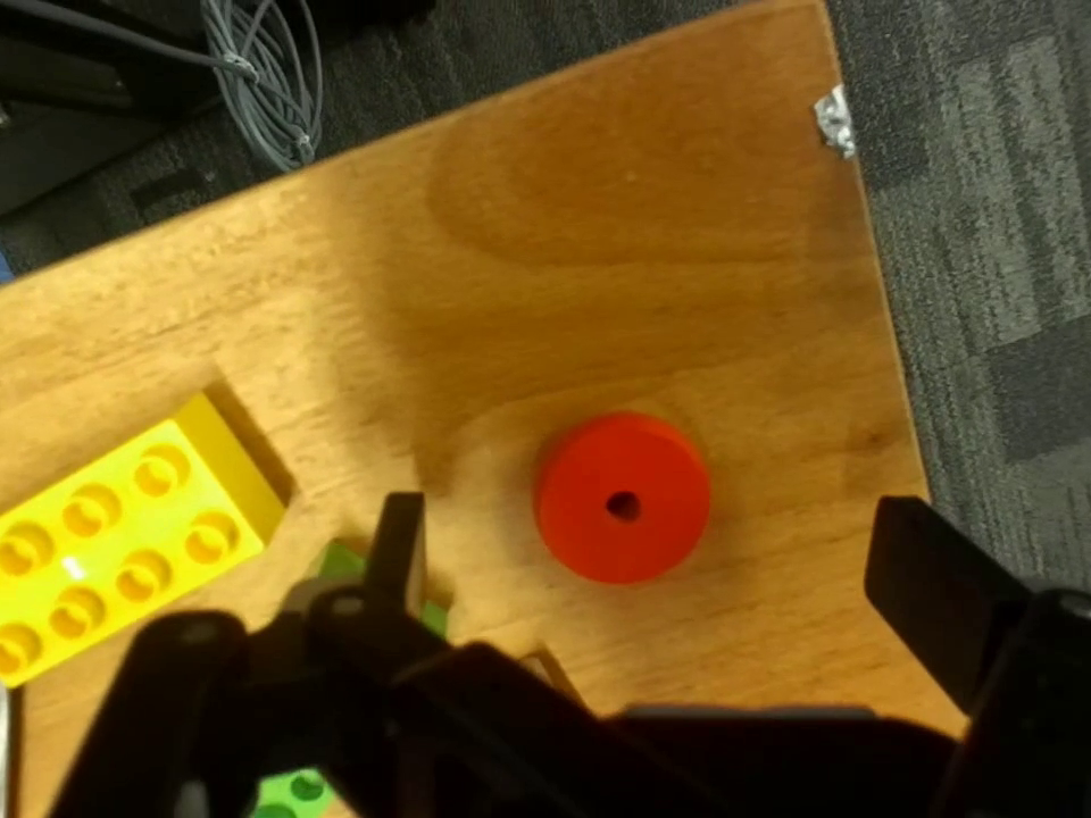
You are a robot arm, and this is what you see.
Q: Was the camera aimed too far left to have the yellow block at (165, 512) centred?
A: No.
Q: Which edge should a side-to-side scan start from, right or left, if the yellow block at (165, 512) is meant to come after the red-orange disc?
A: Right.
